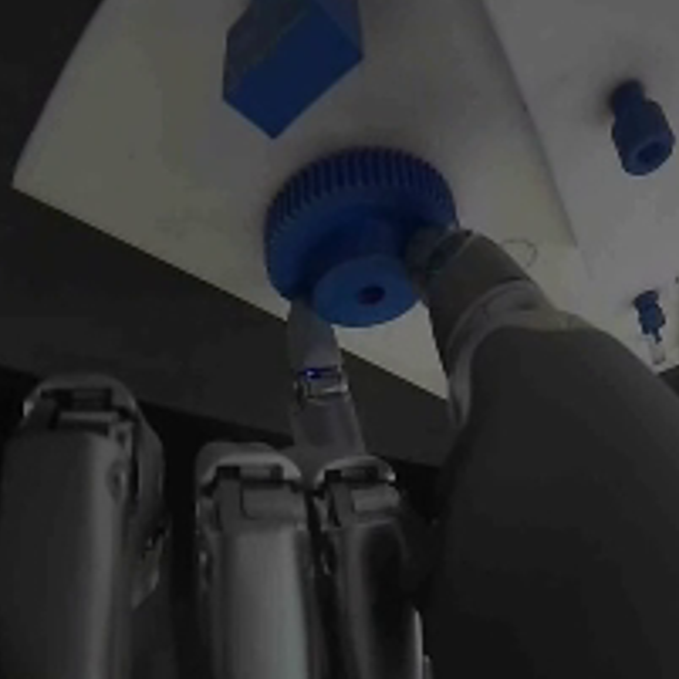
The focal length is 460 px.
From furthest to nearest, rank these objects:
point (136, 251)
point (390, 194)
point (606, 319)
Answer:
point (606, 319), point (136, 251), point (390, 194)

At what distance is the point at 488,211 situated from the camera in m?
0.143

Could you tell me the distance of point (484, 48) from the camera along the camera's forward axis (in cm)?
9.4

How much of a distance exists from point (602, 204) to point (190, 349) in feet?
0.570

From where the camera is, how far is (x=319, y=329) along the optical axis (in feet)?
0.478

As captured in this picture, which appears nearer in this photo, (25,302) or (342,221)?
(342,221)

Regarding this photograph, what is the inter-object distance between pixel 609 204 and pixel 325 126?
0.283 feet

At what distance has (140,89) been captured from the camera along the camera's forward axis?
9.6cm

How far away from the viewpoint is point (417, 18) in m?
0.089

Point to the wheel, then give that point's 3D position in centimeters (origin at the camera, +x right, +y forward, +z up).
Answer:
[356, 221], at (0.4, 12.3, 2.6)

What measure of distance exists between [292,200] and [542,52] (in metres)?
0.069

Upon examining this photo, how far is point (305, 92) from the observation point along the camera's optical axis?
7.3 centimetres

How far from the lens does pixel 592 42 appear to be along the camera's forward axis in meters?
0.077

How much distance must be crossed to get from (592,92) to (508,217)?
59mm

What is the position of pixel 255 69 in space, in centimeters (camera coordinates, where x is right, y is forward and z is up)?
(-1.4, 6.9, 3.4)

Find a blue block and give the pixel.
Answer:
[288, 35]

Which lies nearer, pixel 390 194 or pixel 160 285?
pixel 390 194

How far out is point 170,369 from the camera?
0.218 m

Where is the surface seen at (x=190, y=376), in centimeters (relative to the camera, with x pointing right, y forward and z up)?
(-7.5, 22.6, -1.4)
